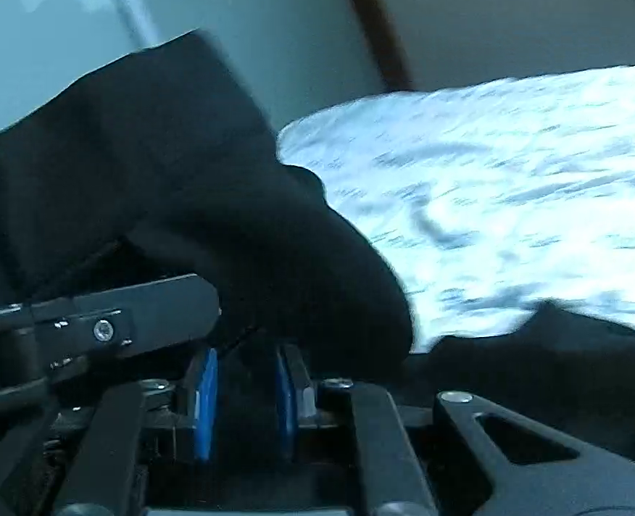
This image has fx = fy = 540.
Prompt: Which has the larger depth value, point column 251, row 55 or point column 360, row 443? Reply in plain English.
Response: Point column 251, row 55 is further away.

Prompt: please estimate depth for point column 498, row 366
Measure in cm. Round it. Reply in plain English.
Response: Around 23 centimetres.

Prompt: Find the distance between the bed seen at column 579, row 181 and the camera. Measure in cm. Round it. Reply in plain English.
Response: Looks like 40 centimetres.

